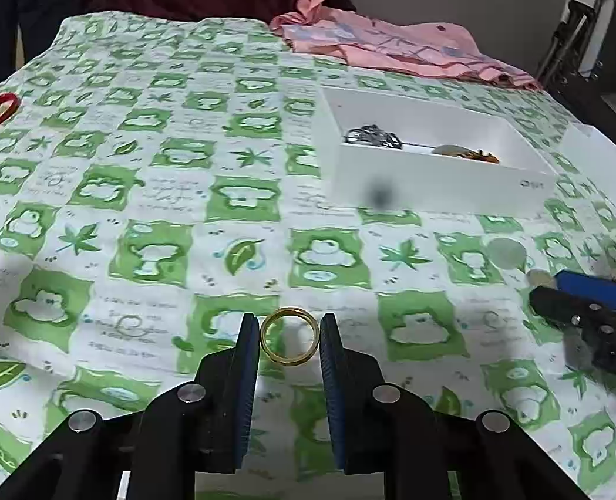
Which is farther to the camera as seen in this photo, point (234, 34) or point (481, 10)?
point (481, 10)

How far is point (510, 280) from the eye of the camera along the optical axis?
20.5 cm

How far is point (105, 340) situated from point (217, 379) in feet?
0.28

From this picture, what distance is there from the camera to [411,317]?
0.577ft

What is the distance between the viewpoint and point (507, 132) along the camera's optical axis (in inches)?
11.33

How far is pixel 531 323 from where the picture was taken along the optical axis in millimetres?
182

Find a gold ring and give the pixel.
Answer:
(290, 336)

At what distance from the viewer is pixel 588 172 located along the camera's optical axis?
1.144 feet

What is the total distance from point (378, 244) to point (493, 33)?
92.0 cm

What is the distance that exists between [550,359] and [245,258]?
0.18 metres

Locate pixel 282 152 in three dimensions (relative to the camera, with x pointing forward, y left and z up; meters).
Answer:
(0.261, 0.019, 0.072)

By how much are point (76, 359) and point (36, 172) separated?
0.539 ft

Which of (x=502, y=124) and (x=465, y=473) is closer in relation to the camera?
(x=465, y=473)

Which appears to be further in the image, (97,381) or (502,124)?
(502,124)

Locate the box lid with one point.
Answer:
(611, 175)

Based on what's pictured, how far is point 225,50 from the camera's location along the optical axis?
1.368 feet

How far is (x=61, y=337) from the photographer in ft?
0.43

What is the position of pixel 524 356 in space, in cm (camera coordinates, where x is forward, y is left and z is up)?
(16.6, -11.8, -5.9)

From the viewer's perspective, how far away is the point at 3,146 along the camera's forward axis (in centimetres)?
22.4
